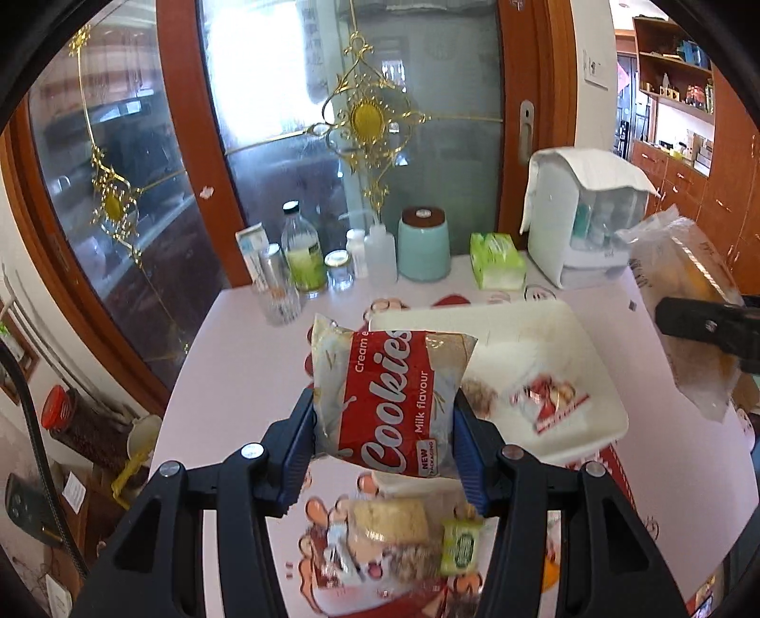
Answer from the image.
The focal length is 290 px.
If the white covered dispenser were pushed directly away from the teal canister, would it move to the right or left in the image?
=> right
Nudging the white tray @ (599, 428) so it sits nearer the image's vertical centre line means moving it which way, right or left?
=> left
In a nearest-first ordering of the green tissue pack and the red-and-white snack packet @ (546, 400) by distance from the camera, would placing the red-and-white snack packet @ (546, 400) second be wrong or correct?
=> wrong
Reading the photo row by row from the bottom, which of the red-and-white snack packet @ (546, 400) or the green tissue pack would you reach first?
=> the red-and-white snack packet
If the teal canister were nudged slightly leftward in the image, would it get farther sideways from the white covered dispenser?
=> yes
To make the red-and-white snack packet @ (546, 400) as far from the camera as the green tissue pack, which way would the red-and-white snack packet @ (546, 400) need to move, toward the camera or away from the camera?
=> away from the camera
